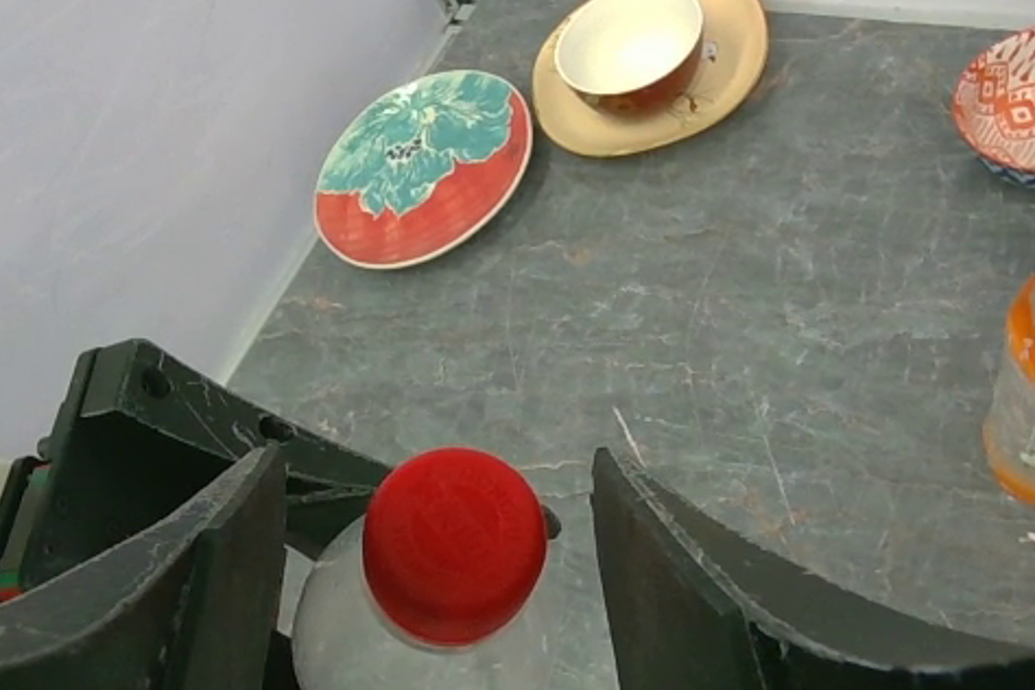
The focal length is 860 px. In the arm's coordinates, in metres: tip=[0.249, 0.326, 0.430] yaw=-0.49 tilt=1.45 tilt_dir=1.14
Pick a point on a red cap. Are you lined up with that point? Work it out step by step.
Red cap: at (457, 527)
Spot straight below the gripper: (439, 467)
Error right in the picture ≈ 0.006 m
Error up in the picture ≈ -0.013 m
Picture right, in the arm's axes = (cos(yaw), sin(yaw)) = (cos(-0.49), sin(-0.49)) = (0.882, -0.471)
Picture up, in the arm's axes = (-sin(yaw), cos(yaw)) = (0.471, 0.882)
Move = error right × picture right + error up × picture up = 0.006 × (0.882, -0.471) + (-0.013) × (0.471, 0.882) = (-0.001, -0.014) m
Goal = tip + move = (0.249, 0.326) + (-0.001, -0.014) = (0.248, 0.312) m
Distance to move = √((-0.001)² + (-0.014)²) = 0.014 m
Lined up (within 0.02 m)? 0.014 < 0.02, so yes
